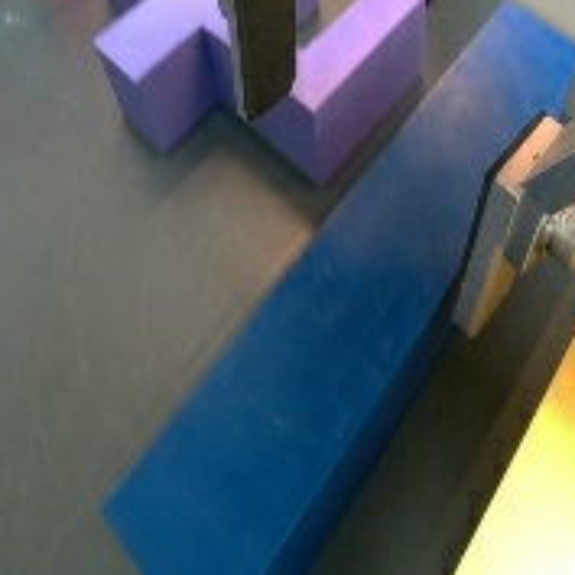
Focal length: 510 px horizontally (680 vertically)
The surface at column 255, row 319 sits 5.4 inches from the camera.
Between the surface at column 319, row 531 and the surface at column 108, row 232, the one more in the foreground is the surface at column 319, row 531.
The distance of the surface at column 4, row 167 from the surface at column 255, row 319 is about 6.2 inches.
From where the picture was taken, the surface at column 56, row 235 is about 8.3 inches away.
